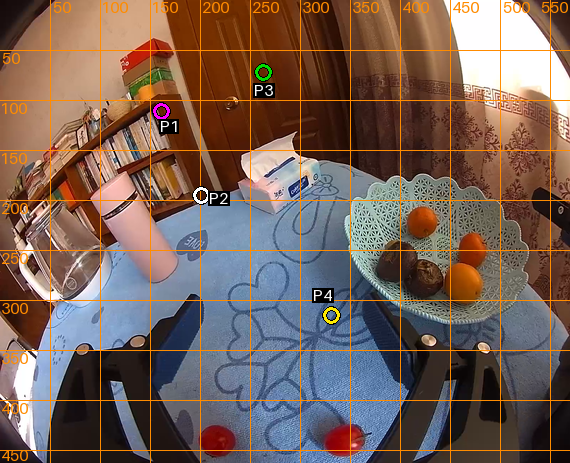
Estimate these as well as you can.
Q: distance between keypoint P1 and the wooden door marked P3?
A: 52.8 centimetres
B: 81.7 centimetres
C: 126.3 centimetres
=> A
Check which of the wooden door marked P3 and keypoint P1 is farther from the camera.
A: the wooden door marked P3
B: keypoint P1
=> A
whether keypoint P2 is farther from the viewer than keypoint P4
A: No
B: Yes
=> B
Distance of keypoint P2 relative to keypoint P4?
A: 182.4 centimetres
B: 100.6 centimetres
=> B
